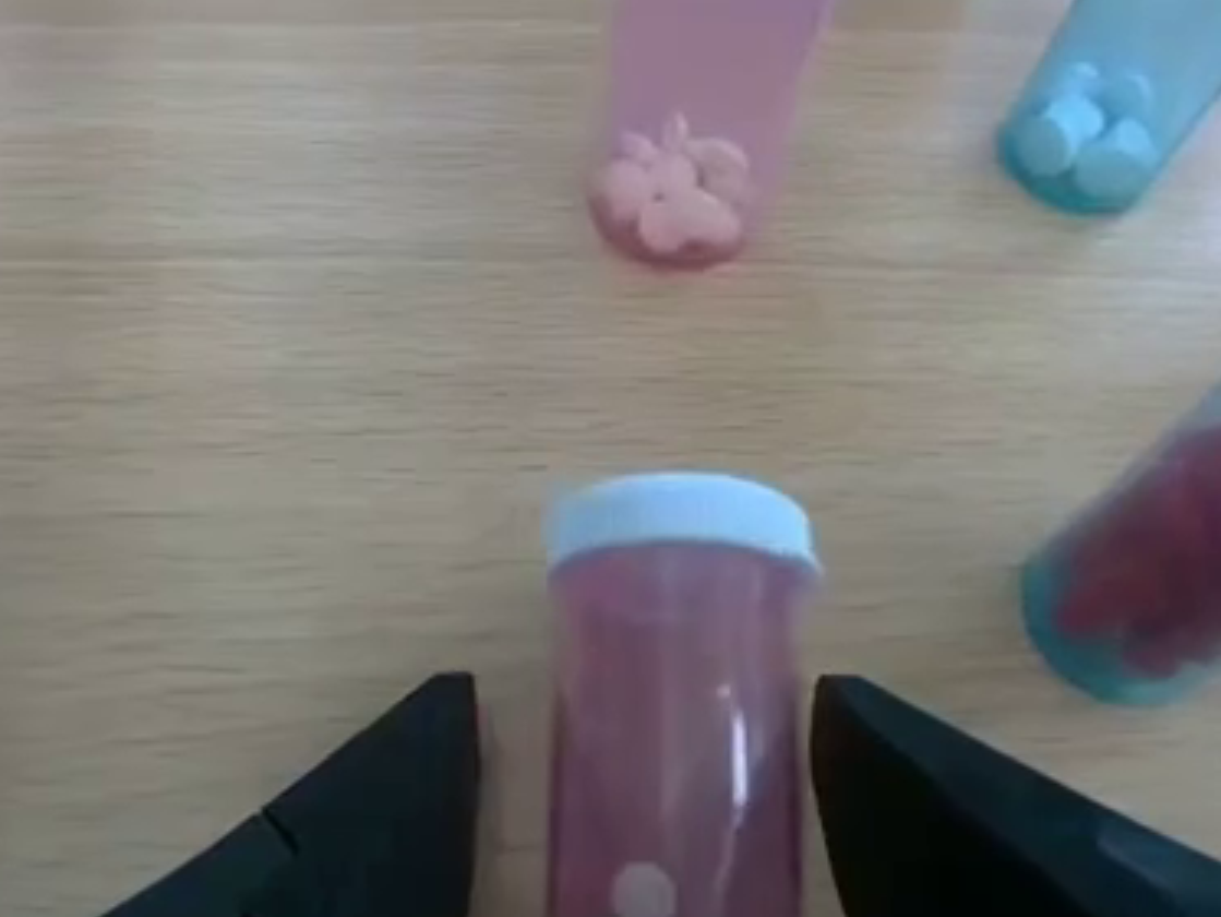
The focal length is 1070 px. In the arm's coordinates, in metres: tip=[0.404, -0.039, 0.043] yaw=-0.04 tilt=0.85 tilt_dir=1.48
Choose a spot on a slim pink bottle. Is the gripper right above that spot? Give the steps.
Slim pink bottle: at (669, 807)
Going straight down, the gripper lands at: (671, 733)
Gap right in the picture ≈ -0.003 m
Gap up in the picture ≈ -0.011 m
Picture right, in the arm's axes = (cos(yaw), sin(yaw)) = (cos(-0.04), sin(-0.04)) = (0.999, -0.040)
Picture up, in the arm's axes = (-sin(yaw), cos(yaw)) = (0.040, 0.999)
Move = gap right * picture right + gap up * picture up = -0.003 * (0.999, -0.040) + (-0.011) * (0.040, 0.999) = (-0.003, -0.011) m
Goal = tip + move = (0.404, -0.039) + (-0.003, -0.011) = (0.401, -0.050) m
Length of the move = sqrt((-0.003)^2 + (-0.011)^2) = 0.011 m
Lined up (within 0.02 m)? 0.011 < 0.02, so yes
